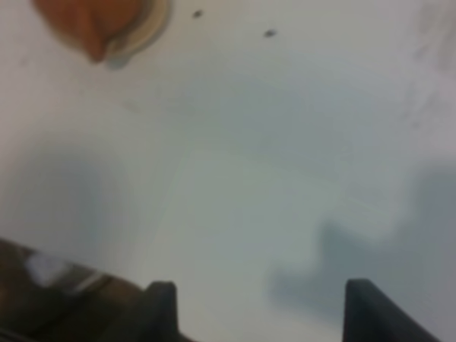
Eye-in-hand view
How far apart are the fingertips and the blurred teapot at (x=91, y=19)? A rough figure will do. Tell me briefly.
From the fingertips, the distance to the blurred teapot at (x=91, y=19) comes to 30 cm.

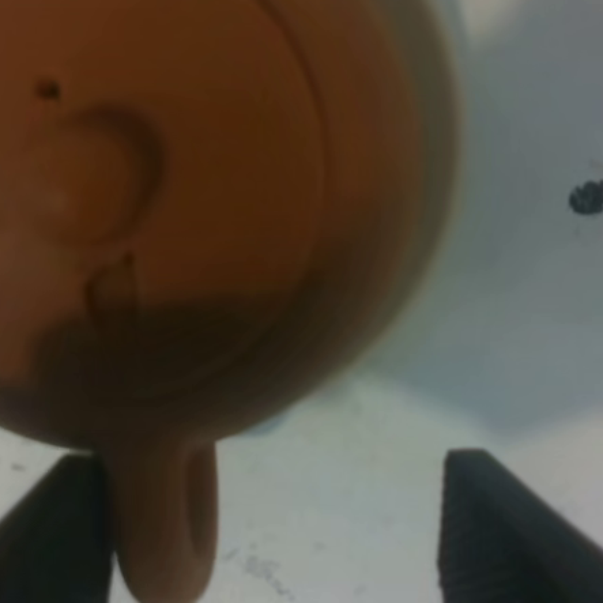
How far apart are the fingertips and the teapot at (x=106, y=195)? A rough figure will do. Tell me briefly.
From the fingertips, the distance to the teapot at (x=106, y=195) comes to 5 cm.

